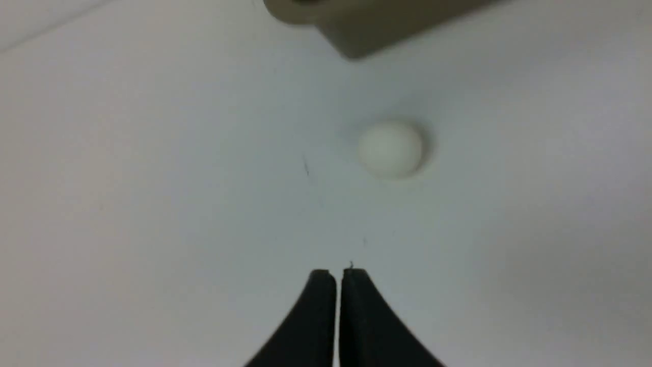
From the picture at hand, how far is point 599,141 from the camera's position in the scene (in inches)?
11.71

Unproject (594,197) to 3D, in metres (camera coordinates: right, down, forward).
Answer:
(0.161, 0.005, 0.281)

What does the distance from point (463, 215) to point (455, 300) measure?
5.4cm

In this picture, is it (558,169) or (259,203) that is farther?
(259,203)

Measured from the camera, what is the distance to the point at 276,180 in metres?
0.332

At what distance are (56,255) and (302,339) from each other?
33.1cm

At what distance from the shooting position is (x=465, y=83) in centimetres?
33.8

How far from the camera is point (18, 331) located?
328mm

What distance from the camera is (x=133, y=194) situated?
0.352 metres

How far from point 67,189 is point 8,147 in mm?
86

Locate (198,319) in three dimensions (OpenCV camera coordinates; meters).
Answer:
(-0.085, 0.085, 0.301)

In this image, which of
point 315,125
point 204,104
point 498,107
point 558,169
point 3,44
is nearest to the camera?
point 558,169

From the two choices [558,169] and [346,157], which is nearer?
[558,169]

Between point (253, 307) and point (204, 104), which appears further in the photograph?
point (204, 104)

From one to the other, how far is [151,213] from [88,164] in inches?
3.14

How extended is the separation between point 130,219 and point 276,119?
0.435 ft

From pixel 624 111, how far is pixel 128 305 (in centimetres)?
35.7

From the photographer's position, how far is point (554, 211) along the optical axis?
11.10 inches

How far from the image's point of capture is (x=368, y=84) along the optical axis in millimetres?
353

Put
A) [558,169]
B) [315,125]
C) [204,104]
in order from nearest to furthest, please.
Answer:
[558,169], [315,125], [204,104]

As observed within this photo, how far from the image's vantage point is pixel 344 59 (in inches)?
14.50

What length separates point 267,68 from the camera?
0.381 metres

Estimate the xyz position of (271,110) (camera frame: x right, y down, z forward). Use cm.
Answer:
(-4.4, -6.2, 36.0)
